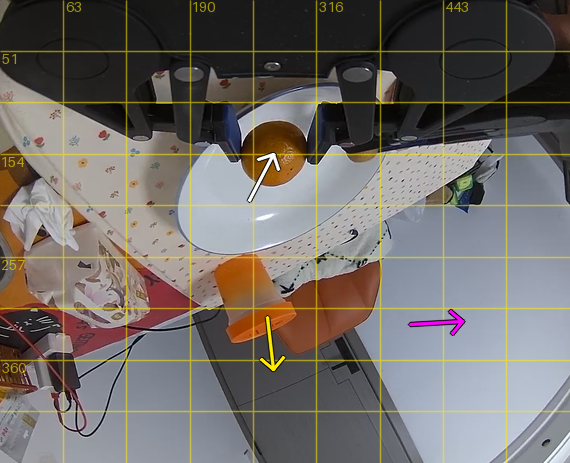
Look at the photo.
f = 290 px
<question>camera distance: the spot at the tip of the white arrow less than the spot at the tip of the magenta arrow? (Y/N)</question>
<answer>Y.</answer>
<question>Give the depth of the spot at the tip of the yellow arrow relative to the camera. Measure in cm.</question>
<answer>162 cm.</answer>
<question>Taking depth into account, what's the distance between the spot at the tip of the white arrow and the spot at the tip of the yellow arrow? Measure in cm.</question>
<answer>173 cm.</answer>
